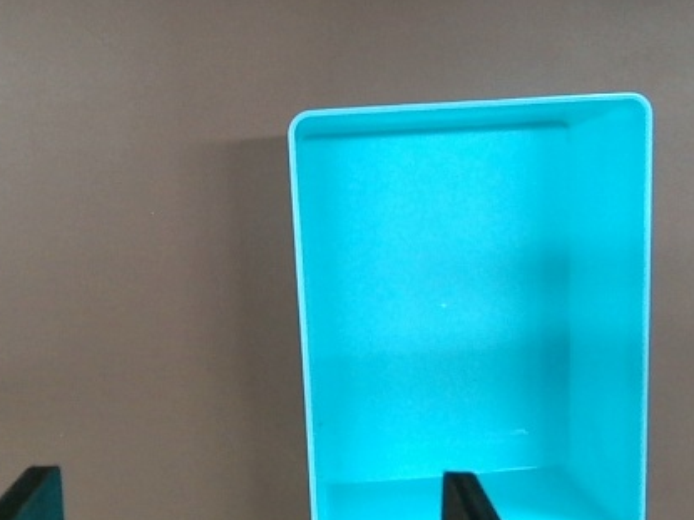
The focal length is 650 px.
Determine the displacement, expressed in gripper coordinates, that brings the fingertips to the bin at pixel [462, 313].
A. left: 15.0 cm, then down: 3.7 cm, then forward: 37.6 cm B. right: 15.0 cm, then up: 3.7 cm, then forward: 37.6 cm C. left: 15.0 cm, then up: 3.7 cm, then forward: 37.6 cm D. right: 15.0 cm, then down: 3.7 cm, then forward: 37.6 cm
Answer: D
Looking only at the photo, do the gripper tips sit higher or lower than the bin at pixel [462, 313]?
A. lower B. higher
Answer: A
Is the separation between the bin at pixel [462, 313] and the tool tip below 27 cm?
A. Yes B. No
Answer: B
